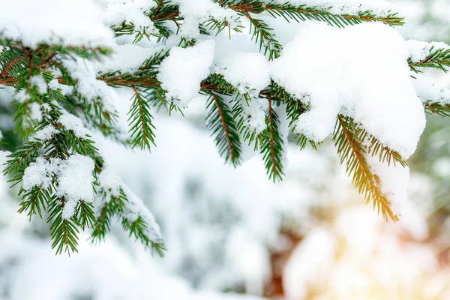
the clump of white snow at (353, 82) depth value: 0.380 m
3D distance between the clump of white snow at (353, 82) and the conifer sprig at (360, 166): 0.097 m
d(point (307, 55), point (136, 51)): 0.174 m
